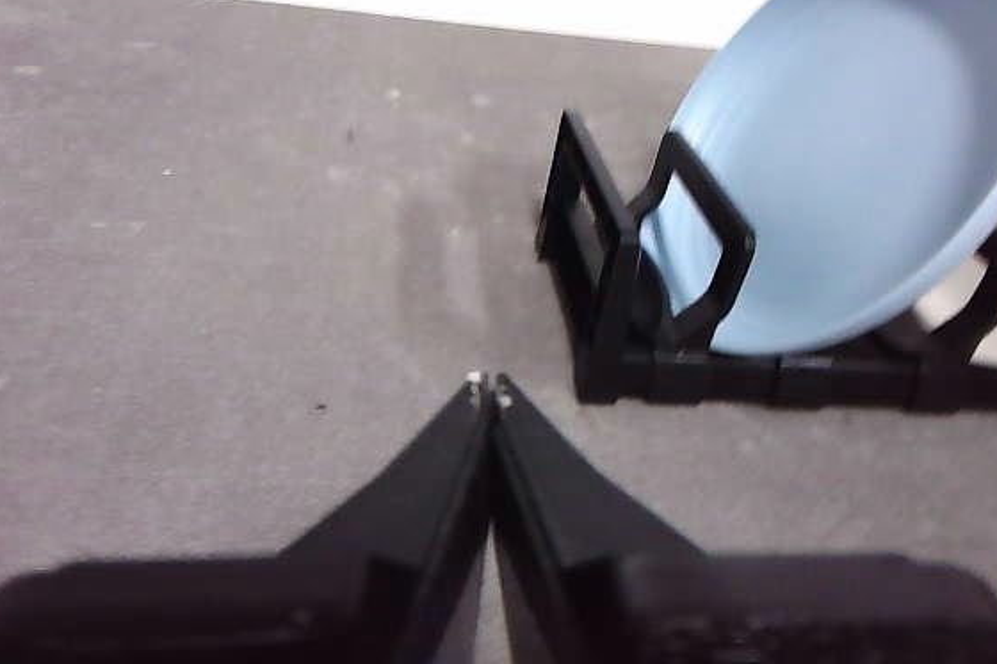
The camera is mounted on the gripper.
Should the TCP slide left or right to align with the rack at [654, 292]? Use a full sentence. To reach the rack at [654, 292], the hand has to go right.
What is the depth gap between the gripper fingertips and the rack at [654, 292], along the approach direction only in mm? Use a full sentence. The gripper's remaining advance to be level with the rack at [654, 292] is 213 mm.
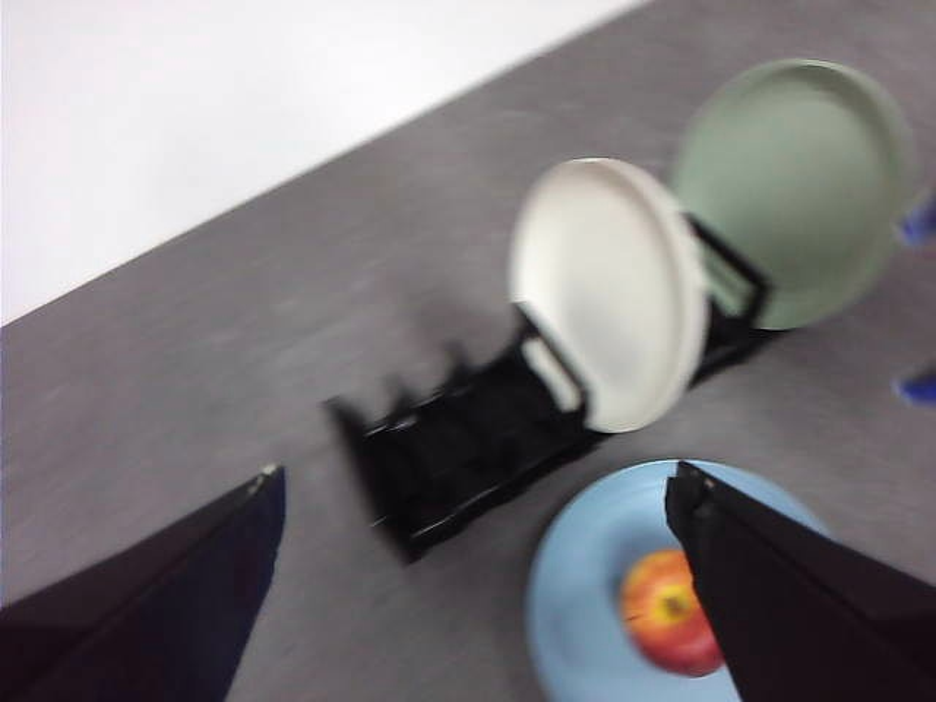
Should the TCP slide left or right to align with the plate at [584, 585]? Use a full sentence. To reach the plate at [584, 585], the hand has to go right.
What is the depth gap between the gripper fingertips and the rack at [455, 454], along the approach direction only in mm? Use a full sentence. The gripper's remaining advance to be level with the rack at [455, 454] is 358 mm.
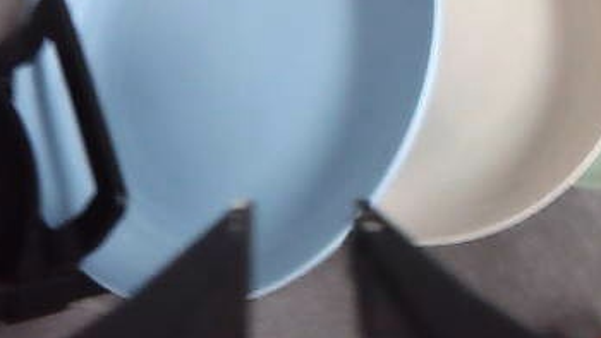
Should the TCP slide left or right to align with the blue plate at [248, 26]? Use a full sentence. To reach the blue plate, the hand has to go left.
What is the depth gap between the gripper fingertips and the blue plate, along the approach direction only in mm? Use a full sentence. The gripper's remaining advance to be level with the blue plate is 188 mm.
